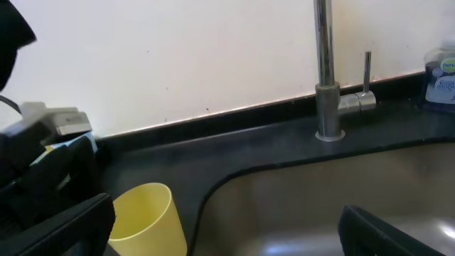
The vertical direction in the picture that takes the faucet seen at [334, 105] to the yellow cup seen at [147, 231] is down.
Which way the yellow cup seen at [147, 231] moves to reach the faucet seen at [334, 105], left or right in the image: right.
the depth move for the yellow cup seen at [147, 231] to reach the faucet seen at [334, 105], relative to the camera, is farther
